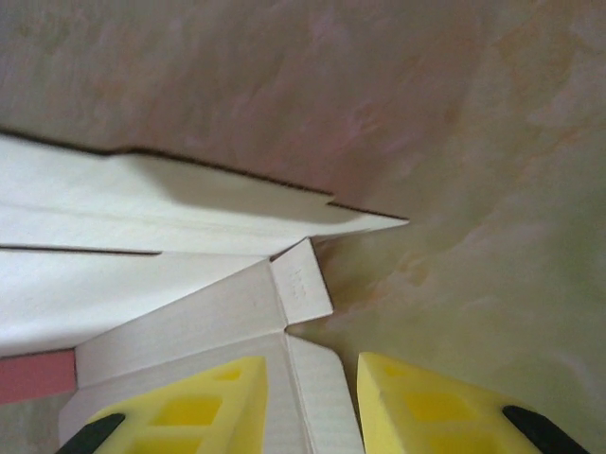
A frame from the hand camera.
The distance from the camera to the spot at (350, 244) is 12.1 cm.
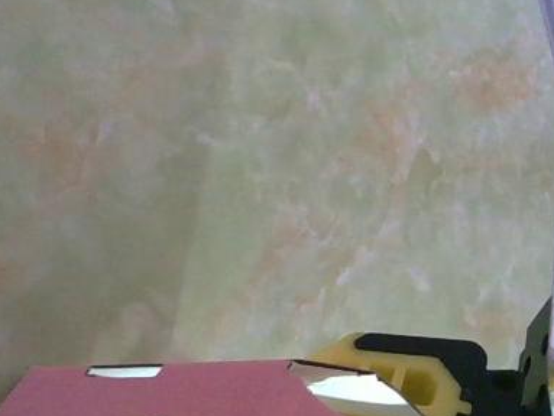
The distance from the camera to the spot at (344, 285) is 31.6 cm.
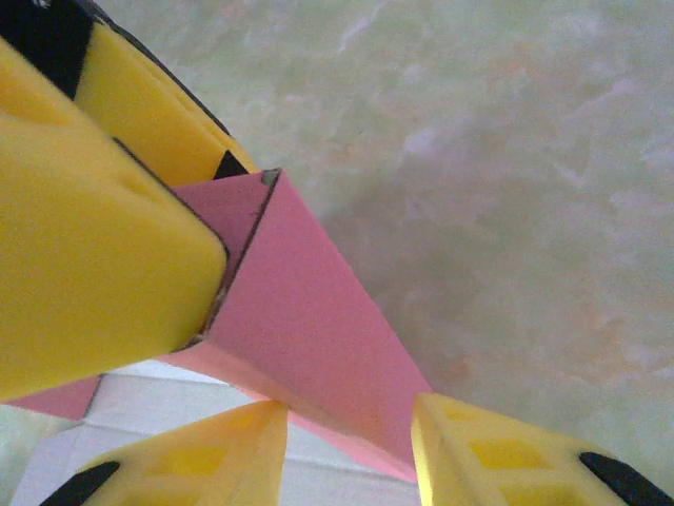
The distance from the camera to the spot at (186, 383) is 21.0 cm.
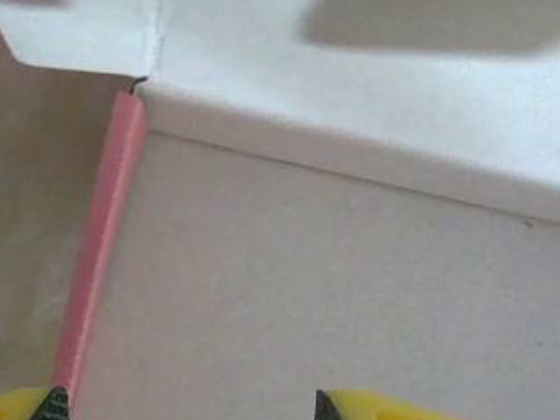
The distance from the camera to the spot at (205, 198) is 17.6 cm.
